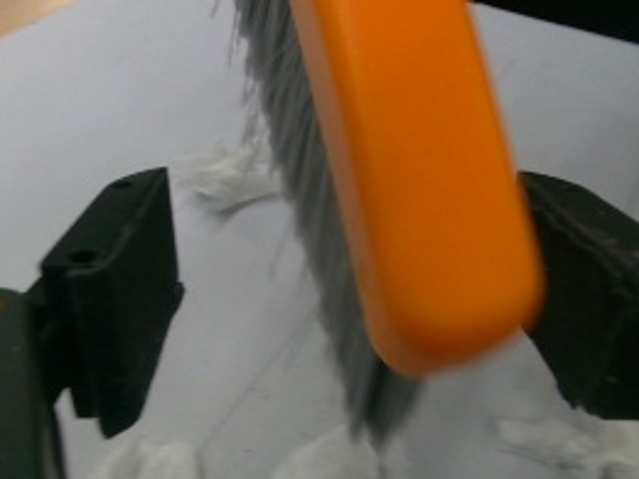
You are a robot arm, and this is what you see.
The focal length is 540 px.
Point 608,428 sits 185 mm from the camera.
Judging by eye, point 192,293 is 220 mm from the camera.
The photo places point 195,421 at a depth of 184 mm.
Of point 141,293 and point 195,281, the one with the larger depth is point 195,281.
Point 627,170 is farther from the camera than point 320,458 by 111 mm.
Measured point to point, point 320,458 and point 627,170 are 222 mm apart.
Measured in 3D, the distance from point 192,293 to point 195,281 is 6 mm.
